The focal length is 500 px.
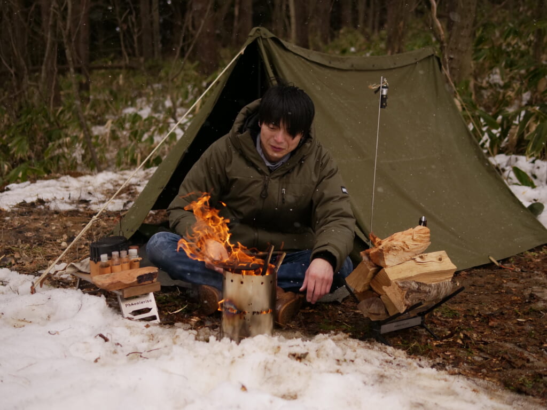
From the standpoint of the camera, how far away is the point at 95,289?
3131 millimetres

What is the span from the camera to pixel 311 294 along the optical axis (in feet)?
8.08

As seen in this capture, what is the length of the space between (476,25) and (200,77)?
19.3 feet

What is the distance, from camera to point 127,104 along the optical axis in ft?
33.8

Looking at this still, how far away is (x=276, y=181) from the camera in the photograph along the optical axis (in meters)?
2.86

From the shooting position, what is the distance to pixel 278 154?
272cm

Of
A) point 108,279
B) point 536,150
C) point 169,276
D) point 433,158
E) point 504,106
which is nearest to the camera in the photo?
point 108,279

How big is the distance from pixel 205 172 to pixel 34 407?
1.53 meters

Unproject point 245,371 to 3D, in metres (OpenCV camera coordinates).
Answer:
(-0.12, 0.71, 2.12)

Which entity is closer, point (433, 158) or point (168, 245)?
point (168, 245)

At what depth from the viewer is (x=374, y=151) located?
385 centimetres

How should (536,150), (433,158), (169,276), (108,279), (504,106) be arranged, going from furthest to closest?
(504,106) > (536,150) > (433,158) > (169,276) > (108,279)

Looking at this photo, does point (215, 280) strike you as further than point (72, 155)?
No

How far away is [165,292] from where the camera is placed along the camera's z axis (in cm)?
318

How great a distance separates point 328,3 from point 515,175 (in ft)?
41.8

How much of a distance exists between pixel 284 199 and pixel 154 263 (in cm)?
89

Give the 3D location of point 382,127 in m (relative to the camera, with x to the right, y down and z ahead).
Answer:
(0.88, -0.63, 3.99)

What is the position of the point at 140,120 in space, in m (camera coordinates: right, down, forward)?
(-1.99, -1.26, 7.39)

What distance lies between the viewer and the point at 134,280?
267 centimetres

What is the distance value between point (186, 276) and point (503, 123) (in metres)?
4.87

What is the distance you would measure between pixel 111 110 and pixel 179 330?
8.20 m

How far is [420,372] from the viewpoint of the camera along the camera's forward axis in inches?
89.5

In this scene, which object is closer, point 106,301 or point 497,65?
point 106,301
